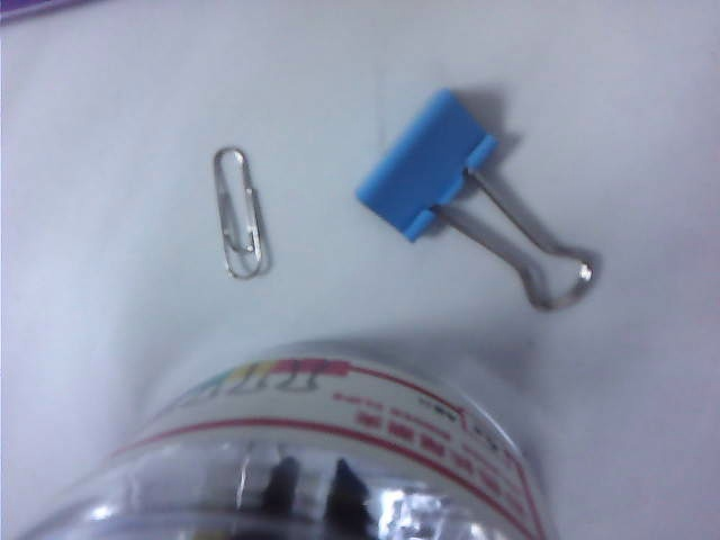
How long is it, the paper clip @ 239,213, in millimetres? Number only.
28
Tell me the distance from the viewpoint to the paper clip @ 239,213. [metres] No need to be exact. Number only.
0.11
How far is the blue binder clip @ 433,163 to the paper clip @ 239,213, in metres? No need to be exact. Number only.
0.04
